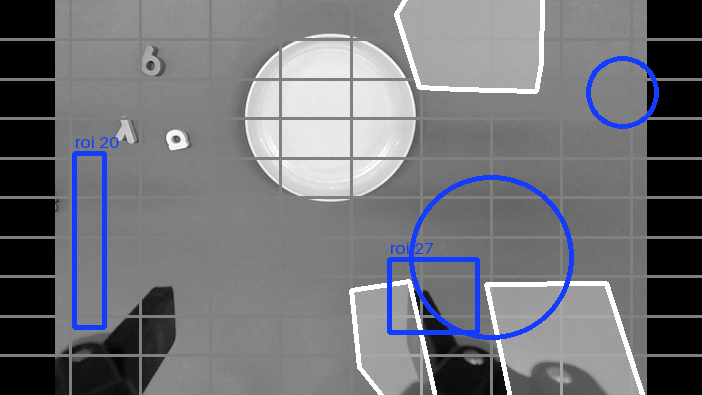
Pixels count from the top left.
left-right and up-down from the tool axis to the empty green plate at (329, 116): right: 1.0 in and up: 2.6 in
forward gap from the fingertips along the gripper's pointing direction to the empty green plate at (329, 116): 13.0 in
